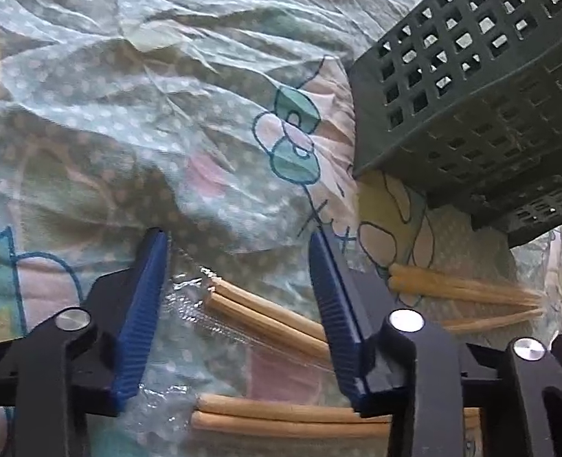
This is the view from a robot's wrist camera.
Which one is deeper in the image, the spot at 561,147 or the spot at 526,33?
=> spot at 561,147
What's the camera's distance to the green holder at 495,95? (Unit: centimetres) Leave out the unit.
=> 13.8
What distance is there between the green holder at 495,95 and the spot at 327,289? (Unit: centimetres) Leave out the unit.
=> 9.8
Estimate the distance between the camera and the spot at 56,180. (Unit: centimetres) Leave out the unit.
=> 10.3
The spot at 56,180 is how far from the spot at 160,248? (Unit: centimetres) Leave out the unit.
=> 3.4
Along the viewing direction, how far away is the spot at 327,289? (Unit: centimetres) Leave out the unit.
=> 10.5
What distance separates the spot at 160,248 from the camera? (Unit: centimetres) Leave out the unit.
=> 11.0
